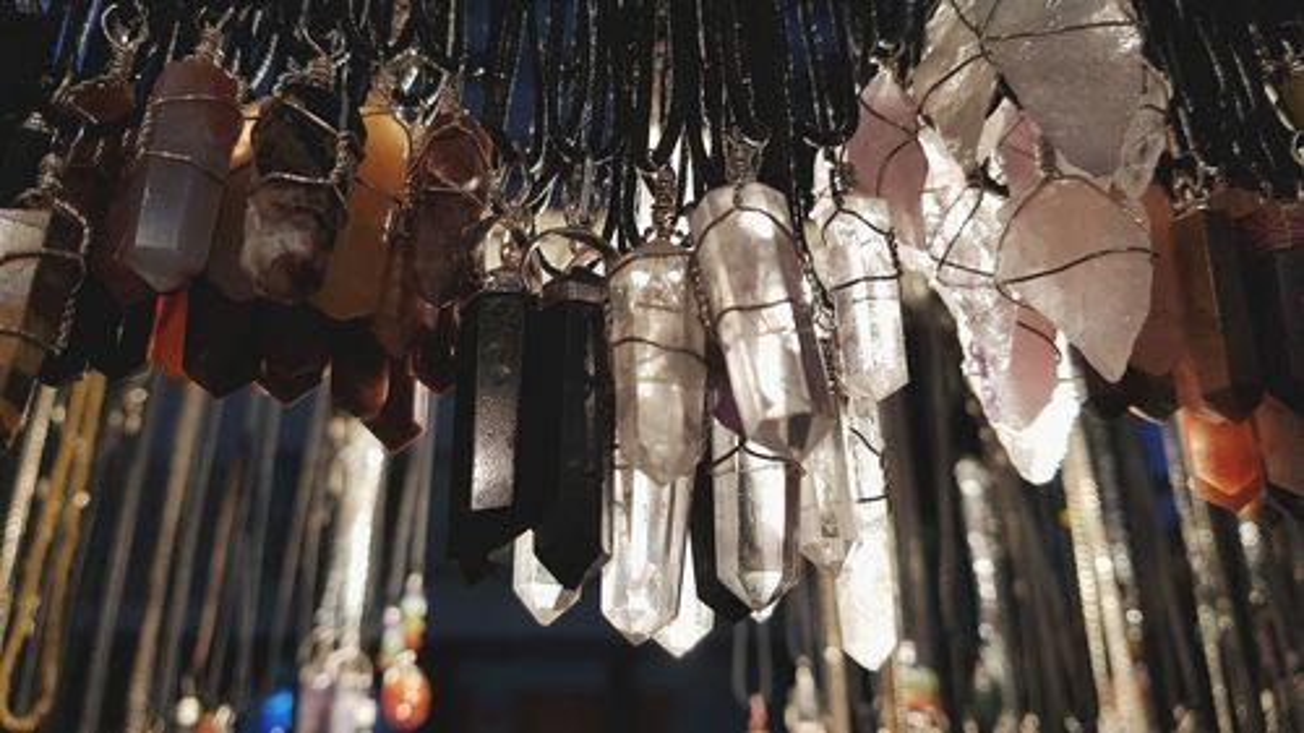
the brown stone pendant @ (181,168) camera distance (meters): 0.290
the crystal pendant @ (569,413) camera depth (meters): 0.285
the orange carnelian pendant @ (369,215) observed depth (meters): 0.299
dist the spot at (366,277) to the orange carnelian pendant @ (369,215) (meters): 0.012
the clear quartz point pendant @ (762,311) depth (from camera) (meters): 0.278
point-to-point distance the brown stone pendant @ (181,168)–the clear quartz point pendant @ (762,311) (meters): 0.084
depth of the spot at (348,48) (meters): 0.315
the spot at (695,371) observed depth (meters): 0.287
